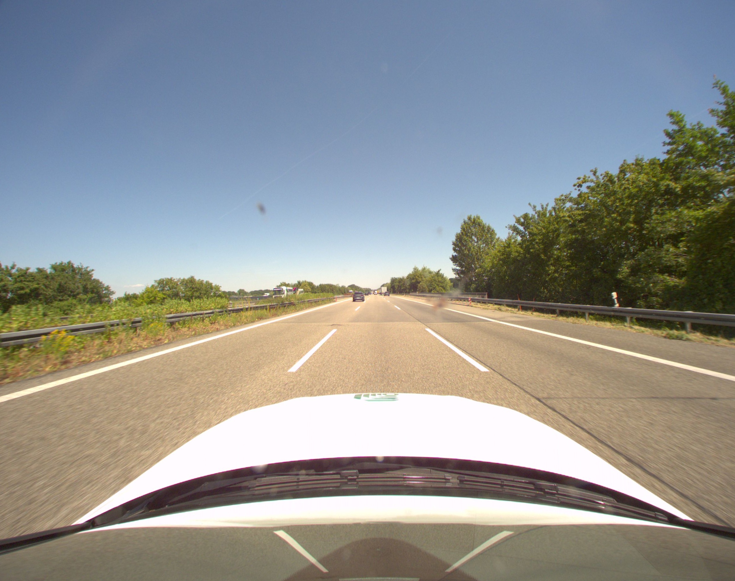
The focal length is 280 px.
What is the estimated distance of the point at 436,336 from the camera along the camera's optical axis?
9.34 metres

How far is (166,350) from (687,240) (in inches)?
678

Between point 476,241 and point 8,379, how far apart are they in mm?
40423

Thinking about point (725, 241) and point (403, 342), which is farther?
point (725, 241)

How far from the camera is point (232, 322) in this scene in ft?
45.2

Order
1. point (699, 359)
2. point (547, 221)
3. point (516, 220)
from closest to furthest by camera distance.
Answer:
point (699, 359), point (547, 221), point (516, 220)

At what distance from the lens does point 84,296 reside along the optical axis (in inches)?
1179

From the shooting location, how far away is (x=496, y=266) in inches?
1188

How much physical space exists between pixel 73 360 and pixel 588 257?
22.1 metres

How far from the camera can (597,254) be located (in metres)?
15.5

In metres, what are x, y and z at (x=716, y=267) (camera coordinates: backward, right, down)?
(-9.60, 12.00, -0.72)

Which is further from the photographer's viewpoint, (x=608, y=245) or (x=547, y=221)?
(x=547, y=221)

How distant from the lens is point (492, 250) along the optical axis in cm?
3282

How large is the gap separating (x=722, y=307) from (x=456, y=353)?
31.9ft

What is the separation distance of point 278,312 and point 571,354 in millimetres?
18184

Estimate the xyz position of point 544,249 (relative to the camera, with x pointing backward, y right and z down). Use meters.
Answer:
(-19.70, 12.27, -2.75)

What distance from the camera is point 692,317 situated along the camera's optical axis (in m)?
8.14

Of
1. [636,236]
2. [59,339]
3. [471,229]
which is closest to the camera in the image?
[59,339]

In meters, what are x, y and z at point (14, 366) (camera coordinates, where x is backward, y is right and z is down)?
(-5.39, -7.01, 1.50)

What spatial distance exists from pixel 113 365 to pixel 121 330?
10.1 feet

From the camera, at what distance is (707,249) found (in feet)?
32.1

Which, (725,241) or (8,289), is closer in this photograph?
(725,241)

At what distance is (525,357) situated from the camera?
6.17 m
